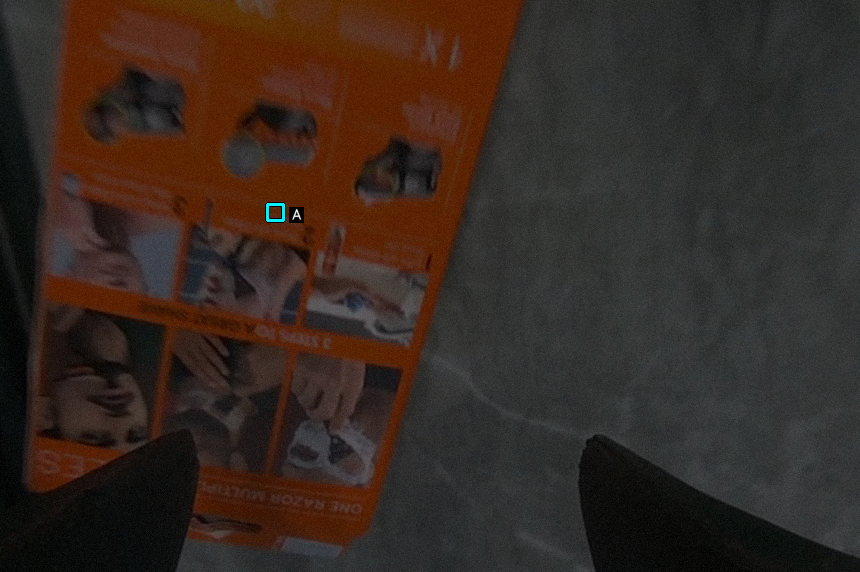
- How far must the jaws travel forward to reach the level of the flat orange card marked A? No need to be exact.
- 54 mm
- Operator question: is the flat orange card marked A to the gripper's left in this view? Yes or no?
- yes
